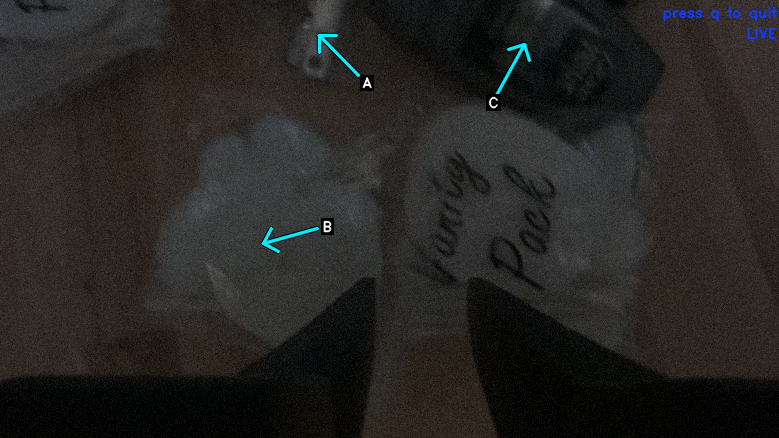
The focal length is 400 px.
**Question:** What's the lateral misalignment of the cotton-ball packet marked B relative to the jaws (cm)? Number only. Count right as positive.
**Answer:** -5.0

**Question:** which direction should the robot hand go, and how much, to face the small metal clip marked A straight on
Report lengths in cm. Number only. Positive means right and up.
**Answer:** (-4.0, 7.2)

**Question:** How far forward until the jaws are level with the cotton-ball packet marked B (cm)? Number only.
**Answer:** 1.6

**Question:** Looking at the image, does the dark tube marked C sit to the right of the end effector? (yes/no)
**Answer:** Yes.

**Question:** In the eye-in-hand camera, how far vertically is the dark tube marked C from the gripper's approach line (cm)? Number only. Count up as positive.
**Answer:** 6.6

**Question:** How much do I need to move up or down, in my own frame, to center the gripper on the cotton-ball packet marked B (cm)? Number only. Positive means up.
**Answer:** 0.7

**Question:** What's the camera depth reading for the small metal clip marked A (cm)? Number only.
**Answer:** 15.8

